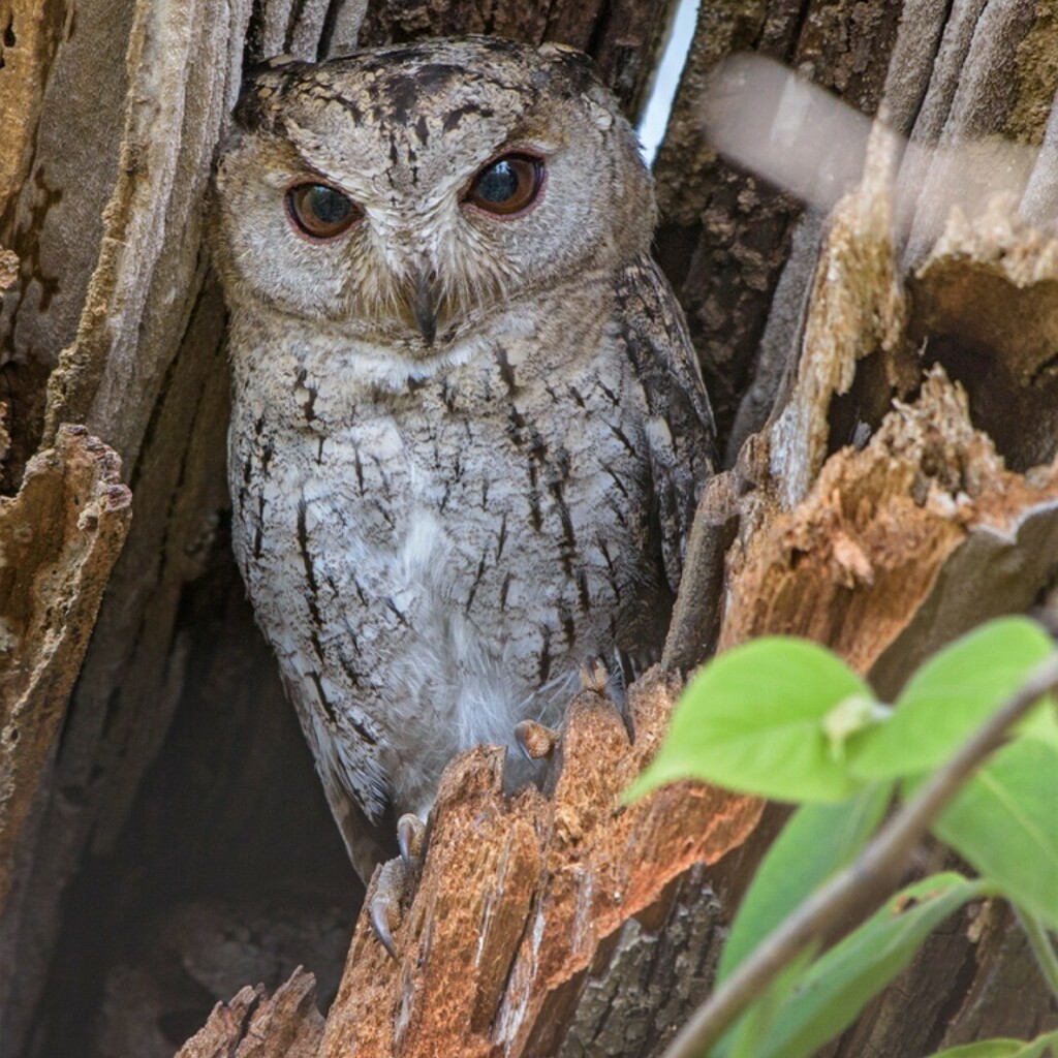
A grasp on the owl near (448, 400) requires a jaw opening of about 11.5 centimetres.
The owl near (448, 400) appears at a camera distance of 46.1 centimetres.
